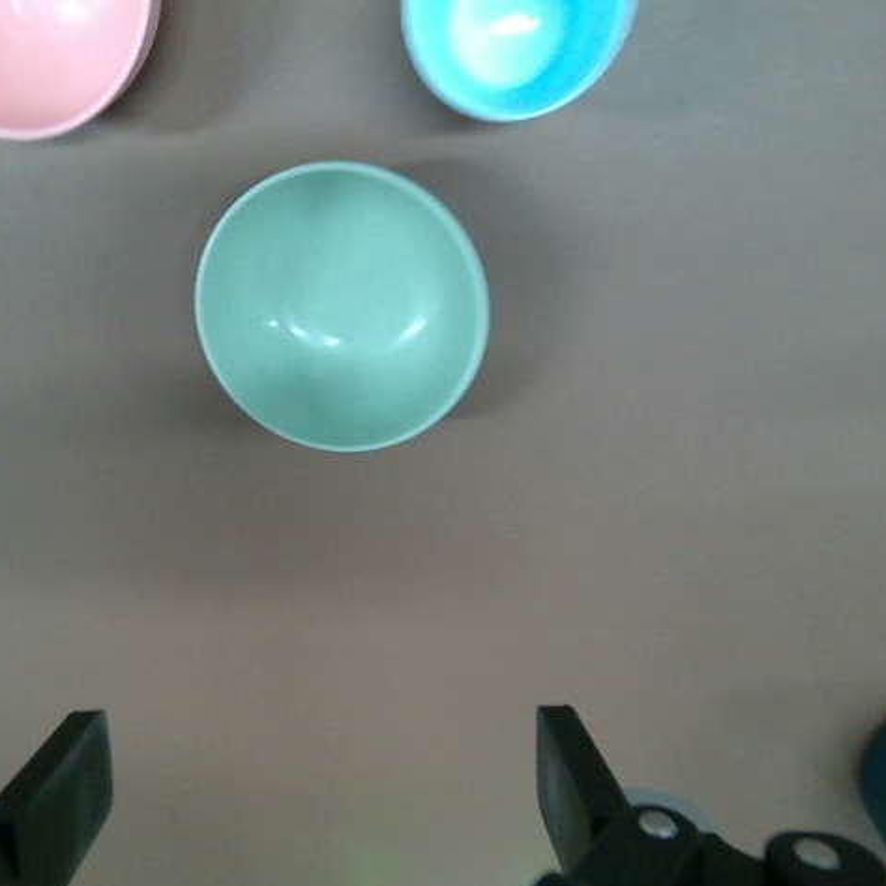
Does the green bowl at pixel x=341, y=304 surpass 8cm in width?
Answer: yes
